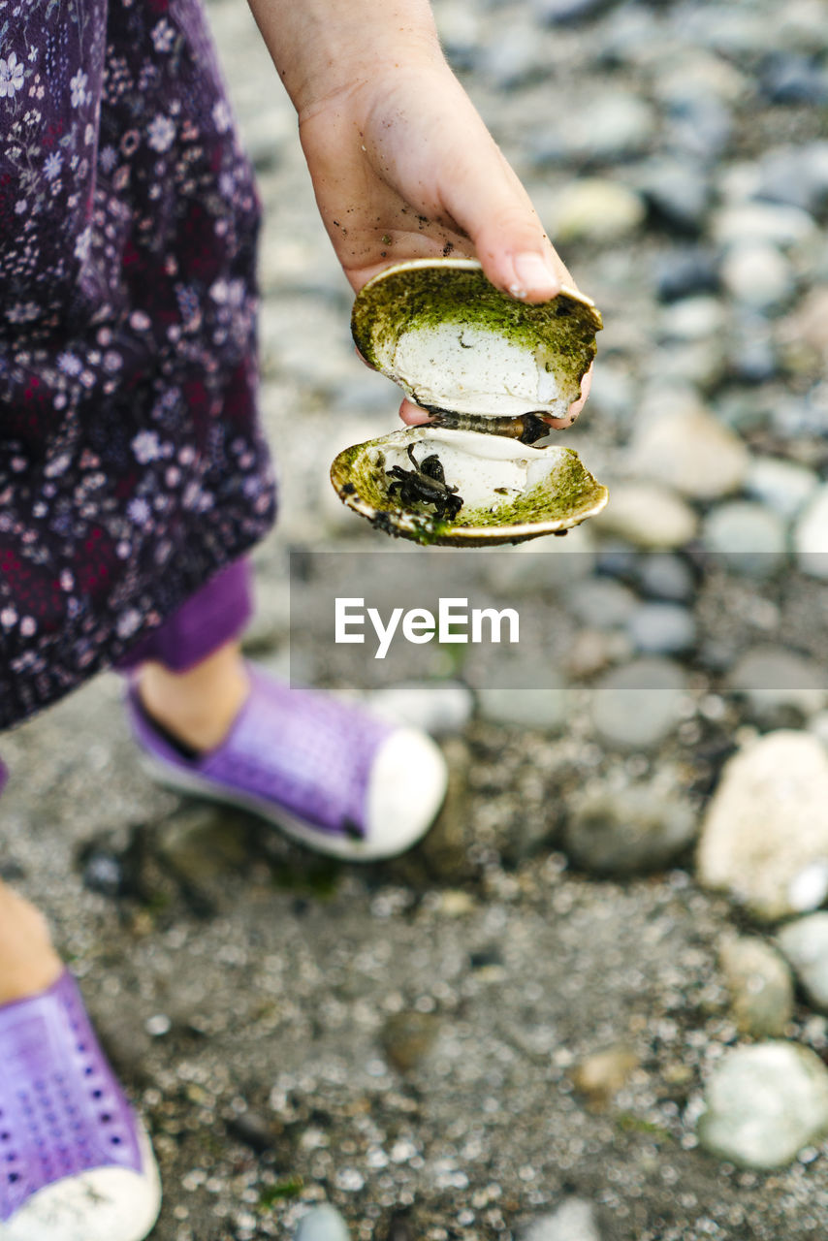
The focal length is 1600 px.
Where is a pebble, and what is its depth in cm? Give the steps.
Position in the image: (628, 828)
Endpoints: (563, 842), (695, 815)
Span in pixels = sqrt((695 - 563)^2 + (842 - 815)^2) = 135 px
Real span ≈ 6.0 cm
Depth = focal length * real span / span in pixels = 1600 * 6.0 / 135 = 71.1 cm
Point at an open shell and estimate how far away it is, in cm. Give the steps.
Position in the image: (472, 407)
Endpoints: (457, 261), (482, 544)
Span in pixels = sqrt((482 - 457)^2 + (544 - 261)^2) = 284 px
Real span ≈ 10.3 cm
Depth = focal length * real span / span in pixels = 1600 * 10.3 / 284 = 58.0 cm
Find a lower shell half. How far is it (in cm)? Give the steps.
Position in the image: (464, 487)
Endpoints: (331, 477), (606, 496)
Span in pixels = sqrt((606 - 331)^2 + (496 - 477)^2) = 276 px
Real span ≈ 10.0 cm
Depth = focal length * real span / span in pixels = 1600 * 10.0 / 276 = 58.0 cm
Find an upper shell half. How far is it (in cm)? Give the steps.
Position in the image: (473, 340)
Endpoints: (354, 313), (588, 367)
Span in pixels = sqrt((588 - 354)^2 + (367 - 313)^2) = 240 px
Real span ≈ 8.7 cm
Depth = focal length * real span / span in pixels = 1600 * 8.7 / 240 = 58.0 cm
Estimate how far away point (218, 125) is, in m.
0.571
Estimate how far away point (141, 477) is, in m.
0.586
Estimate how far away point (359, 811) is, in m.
0.722
